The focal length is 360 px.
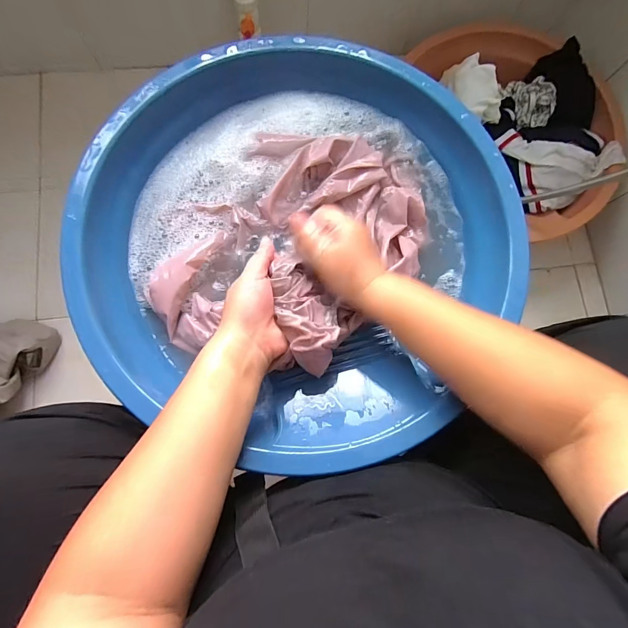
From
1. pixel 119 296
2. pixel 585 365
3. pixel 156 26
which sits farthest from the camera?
pixel 156 26

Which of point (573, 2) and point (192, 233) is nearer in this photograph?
point (192, 233)

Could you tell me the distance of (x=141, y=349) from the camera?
0.40 meters

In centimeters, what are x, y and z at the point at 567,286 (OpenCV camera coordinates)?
(60.0, -6.6, 86.3)

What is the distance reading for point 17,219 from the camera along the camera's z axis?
872mm

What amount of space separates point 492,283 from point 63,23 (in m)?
1.02

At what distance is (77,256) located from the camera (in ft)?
1.23

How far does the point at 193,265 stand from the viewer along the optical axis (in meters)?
0.43

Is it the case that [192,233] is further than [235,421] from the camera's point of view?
Yes

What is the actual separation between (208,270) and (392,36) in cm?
88.5

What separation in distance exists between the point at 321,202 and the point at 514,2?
0.84 metres

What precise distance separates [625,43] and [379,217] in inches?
29.68

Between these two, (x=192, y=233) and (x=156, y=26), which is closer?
(x=192, y=233)

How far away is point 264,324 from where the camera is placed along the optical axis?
32.8 cm

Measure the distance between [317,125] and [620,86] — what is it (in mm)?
751

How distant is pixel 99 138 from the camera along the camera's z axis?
0.41 metres

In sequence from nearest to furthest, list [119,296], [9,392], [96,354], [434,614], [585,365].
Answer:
[434,614]
[585,365]
[96,354]
[119,296]
[9,392]

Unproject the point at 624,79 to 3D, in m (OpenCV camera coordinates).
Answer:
(0.651, -0.491, 0.765)

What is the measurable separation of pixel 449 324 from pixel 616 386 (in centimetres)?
11.9

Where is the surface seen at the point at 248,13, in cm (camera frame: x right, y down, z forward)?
(-13.3, -60.9, 74.0)

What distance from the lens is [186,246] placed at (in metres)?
0.45

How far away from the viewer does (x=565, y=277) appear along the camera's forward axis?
869 millimetres

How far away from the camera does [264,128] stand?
0.48m
